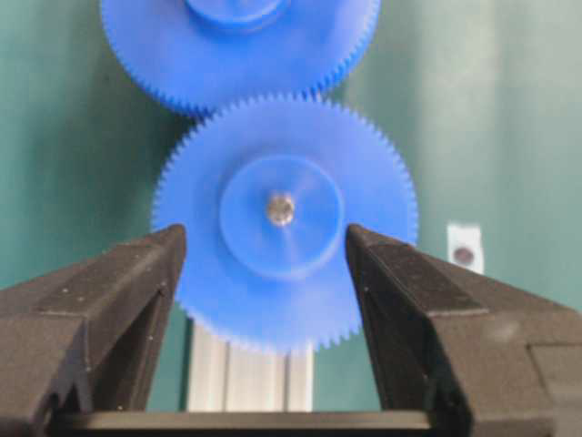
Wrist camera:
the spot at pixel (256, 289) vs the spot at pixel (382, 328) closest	The spot at pixel (382, 328)
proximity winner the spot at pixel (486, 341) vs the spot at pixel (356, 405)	The spot at pixel (486, 341)
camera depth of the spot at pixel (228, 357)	287 millimeters
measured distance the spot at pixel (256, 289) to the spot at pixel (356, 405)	83 millimeters
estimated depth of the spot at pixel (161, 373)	297 millimeters
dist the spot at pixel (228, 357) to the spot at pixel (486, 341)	213 millimeters
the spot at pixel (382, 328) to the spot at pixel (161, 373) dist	191 millimeters
